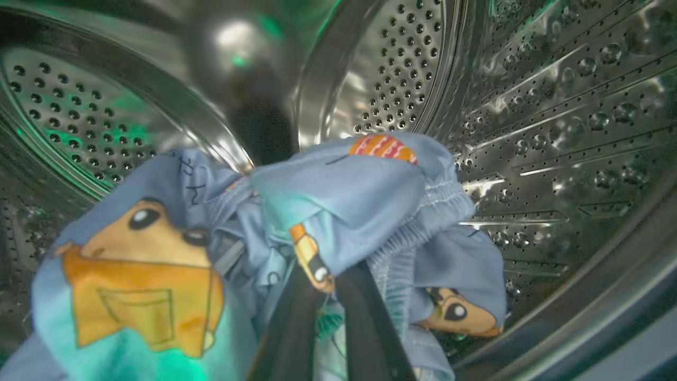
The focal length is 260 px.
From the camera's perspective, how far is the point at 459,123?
27.7 centimetres

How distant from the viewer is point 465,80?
10.43 inches

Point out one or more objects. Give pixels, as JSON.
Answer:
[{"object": "clothes", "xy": [338, 196]}, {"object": "perforated steel drum", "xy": [555, 132]}]
